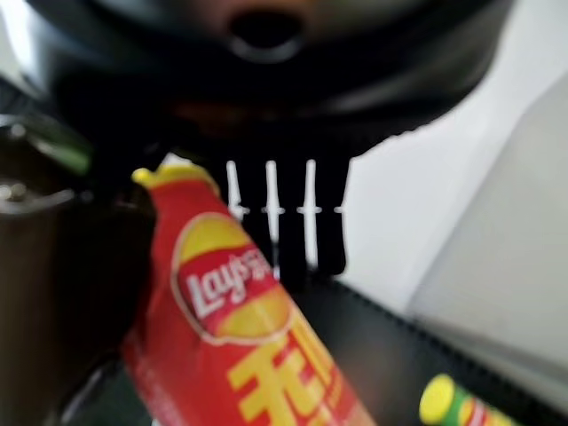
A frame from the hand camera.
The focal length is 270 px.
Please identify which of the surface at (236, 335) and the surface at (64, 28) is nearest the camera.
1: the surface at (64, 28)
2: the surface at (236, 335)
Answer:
1: the surface at (64, 28)
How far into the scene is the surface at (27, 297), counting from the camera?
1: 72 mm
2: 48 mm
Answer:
2: 48 mm
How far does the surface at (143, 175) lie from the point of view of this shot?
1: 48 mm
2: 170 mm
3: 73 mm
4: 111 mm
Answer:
3: 73 mm
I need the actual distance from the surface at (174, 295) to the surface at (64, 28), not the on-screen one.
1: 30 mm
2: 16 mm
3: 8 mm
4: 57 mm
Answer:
4: 57 mm
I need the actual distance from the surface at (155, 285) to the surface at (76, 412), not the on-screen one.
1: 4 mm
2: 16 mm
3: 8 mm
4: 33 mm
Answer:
4: 33 mm
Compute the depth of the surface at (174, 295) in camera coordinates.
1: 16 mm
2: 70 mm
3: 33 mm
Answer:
2: 70 mm
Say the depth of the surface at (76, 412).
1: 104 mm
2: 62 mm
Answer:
2: 62 mm
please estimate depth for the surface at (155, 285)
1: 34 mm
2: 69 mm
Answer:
2: 69 mm
